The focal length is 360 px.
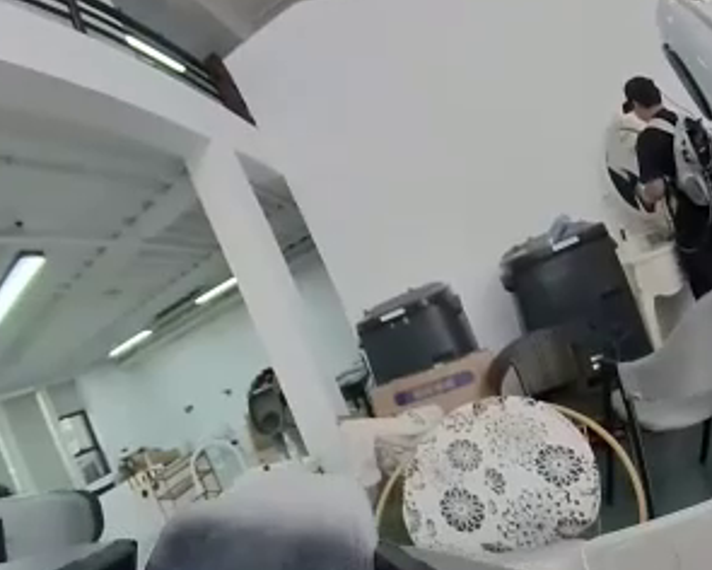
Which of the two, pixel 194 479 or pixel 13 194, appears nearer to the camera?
pixel 13 194

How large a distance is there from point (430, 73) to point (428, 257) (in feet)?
4.340

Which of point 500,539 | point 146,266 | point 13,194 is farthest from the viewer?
point 146,266

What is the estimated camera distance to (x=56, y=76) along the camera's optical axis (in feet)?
3.405

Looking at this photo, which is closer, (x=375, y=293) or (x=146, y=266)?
(x=375, y=293)

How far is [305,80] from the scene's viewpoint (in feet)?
9.511

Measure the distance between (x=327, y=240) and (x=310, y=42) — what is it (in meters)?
1.669

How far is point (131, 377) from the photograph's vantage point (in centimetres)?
479.0

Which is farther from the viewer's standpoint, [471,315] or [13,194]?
[471,315]

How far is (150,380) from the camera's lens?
193.99 inches

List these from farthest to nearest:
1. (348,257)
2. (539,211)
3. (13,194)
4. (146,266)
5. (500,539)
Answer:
1. (146,266)
2. (348,257)
3. (539,211)
4. (13,194)
5. (500,539)

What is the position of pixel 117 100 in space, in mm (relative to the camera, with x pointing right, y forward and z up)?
(-963, 1339, 868)

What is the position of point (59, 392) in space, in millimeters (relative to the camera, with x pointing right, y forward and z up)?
(-4416, 4104, -1466)

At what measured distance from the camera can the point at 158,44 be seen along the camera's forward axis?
8.084ft

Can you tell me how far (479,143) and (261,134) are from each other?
5.391 feet

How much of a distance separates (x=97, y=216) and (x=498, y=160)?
289.8 cm

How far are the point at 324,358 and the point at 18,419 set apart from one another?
520.7 centimetres

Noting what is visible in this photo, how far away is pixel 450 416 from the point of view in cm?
82.6

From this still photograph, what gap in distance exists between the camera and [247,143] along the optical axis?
2.532 metres

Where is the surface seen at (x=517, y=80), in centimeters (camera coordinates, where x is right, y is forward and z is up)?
(114.5, 248.6, 140.3)

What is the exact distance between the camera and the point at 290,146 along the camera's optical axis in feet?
9.615

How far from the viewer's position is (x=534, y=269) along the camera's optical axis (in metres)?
1.791

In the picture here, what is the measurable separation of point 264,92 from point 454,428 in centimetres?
309.6
